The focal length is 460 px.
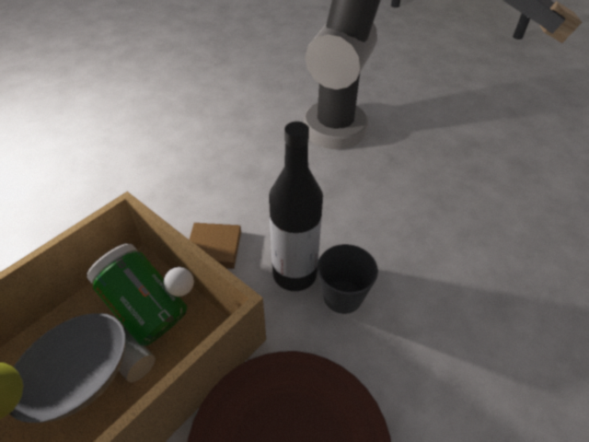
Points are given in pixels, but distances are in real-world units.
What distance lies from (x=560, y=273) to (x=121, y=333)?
0.706m

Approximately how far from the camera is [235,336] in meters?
0.598

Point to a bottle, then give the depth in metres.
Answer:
(295,215), 0.609 metres

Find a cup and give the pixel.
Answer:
[346, 276]

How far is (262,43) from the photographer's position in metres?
1.282

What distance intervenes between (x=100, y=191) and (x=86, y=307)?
26.6 centimetres

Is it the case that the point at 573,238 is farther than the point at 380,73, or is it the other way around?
the point at 380,73

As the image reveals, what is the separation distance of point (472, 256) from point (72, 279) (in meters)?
0.667

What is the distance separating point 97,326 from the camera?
0.646m

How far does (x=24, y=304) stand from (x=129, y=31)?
36.84 inches

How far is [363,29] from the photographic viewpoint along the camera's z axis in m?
0.811

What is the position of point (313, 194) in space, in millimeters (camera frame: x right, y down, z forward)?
(25, -35, 607)

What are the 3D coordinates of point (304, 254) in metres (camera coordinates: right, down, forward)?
(0.014, 0.050, 0.677)

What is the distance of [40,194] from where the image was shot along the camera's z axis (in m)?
0.890

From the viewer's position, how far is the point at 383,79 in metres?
1.166

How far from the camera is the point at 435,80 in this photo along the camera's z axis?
1.165m

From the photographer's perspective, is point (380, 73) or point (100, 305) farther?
point (380, 73)

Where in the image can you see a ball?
(179, 282)

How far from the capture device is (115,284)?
61.8cm

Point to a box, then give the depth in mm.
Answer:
(217, 241), 791 mm

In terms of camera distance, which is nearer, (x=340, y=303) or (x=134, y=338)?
(x=134, y=338)
